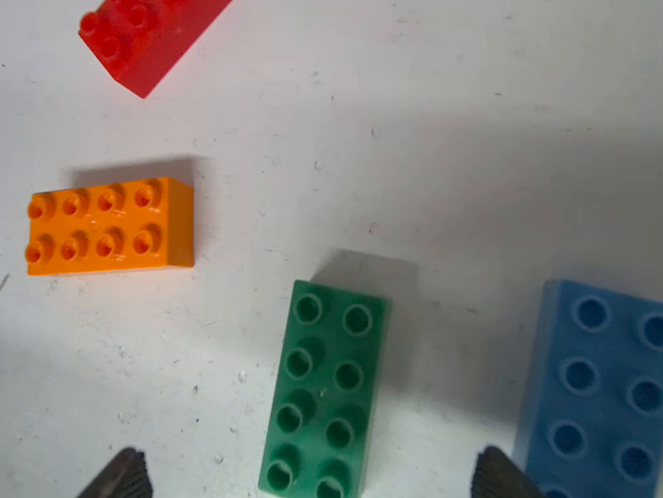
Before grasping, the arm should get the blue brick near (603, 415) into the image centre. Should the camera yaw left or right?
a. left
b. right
b. right

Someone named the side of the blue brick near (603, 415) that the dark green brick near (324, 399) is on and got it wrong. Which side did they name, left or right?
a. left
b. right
b. right

